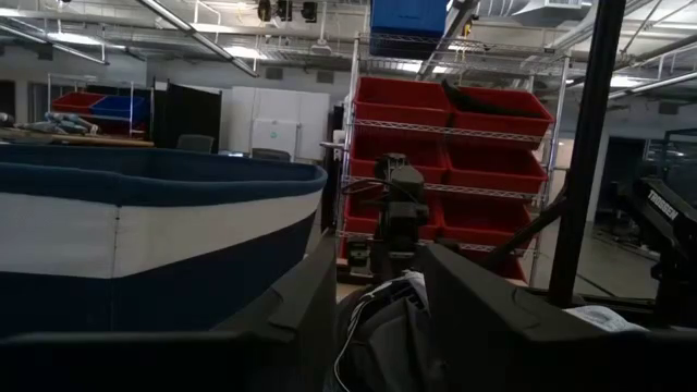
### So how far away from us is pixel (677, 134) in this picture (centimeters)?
Close to 484.1 cm.

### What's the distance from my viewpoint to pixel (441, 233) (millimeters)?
2139 mm, roughly.

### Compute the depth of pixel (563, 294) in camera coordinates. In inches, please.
Looks like 28.6 in.

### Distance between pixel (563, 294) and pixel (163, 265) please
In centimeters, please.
It comes to 79.8 cm.

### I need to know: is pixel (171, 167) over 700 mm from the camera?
no

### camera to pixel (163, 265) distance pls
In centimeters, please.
Its depth is about 14.3 cm.

